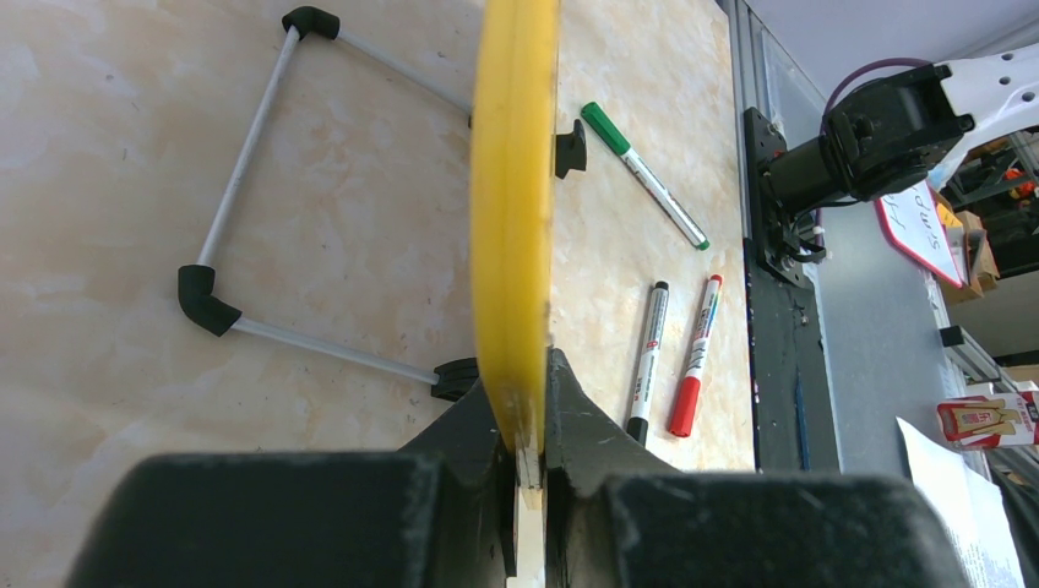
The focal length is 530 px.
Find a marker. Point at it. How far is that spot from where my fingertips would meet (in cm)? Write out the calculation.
Where the fingertips would meet: at (528, 363), depth ~ 14.9 cm
Marker: at (651, 183), depth ~ 38.4 cm
Forward = object depth - fingertip depth = 38.4 - 14.9 = 23.5 cm
Right of the fingertips ~ 8.9 cm
Down from the fingertips ~ -10.0 cm
Total distance = sqrt(forward**2 + right**2 + down**2) = sqrt(23.5**2 + 8.9**2 + (-10.0)**2) = 27.0 cm
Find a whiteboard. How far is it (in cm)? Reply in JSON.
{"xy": [910, 223], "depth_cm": 84.2}
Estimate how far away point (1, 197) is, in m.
0.157
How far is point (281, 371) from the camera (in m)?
0.191
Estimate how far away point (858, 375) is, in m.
0.534
